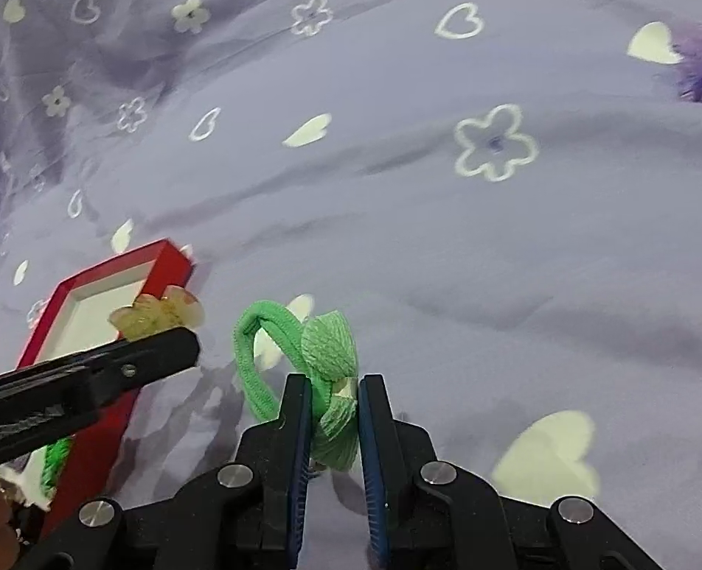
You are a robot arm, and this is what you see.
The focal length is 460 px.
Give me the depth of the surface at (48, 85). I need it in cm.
45.7 cm
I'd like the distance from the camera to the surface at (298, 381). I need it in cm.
11.5 cm
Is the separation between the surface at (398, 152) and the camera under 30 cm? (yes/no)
yes
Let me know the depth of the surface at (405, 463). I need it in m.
0.084 m
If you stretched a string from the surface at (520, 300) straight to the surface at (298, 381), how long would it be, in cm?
10.0 cm
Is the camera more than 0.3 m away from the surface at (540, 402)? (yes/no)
no
